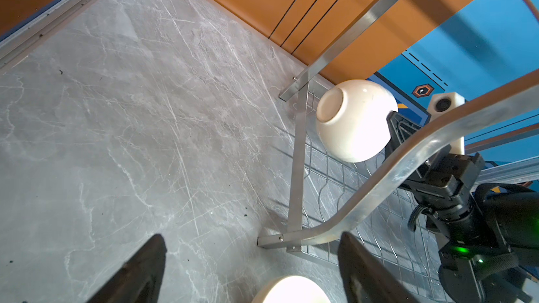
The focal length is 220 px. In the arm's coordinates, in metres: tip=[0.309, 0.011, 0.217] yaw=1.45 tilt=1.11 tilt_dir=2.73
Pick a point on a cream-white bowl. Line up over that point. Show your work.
Cream-white bowl: at (355, 106)
Spot straight below the gripper: (164, 261)
Gap right in the picture ≈ 0.178 m
Gap up in the picture ≈ 0.160 m
Picture right, in the arm's axes = (cos(yaw), sin(yaw)) = (cos(1.45), sin(1.45)) = (0.121, 0.993)
Picture up, in the arm's axes = (-sin(yaw), cos(yaw)) = (-0.993, 0.121)
Move = gap right * picture right + gap up * picture up = 0.178 * (0.121, 0.993) + 0.160 * (-0.993, 0.121) = (-0.137, 0.196) m
New position = tip + move = (0.309, 0.011) + (-0.137, 0.196) = (0.172, 0.207) m
Distance to move = sqrt((-0.137)^2 + 0.196^2) = 0.239 m
Lined up to begin with (within 0.02 m)? 0.239 >= 0.02, so no
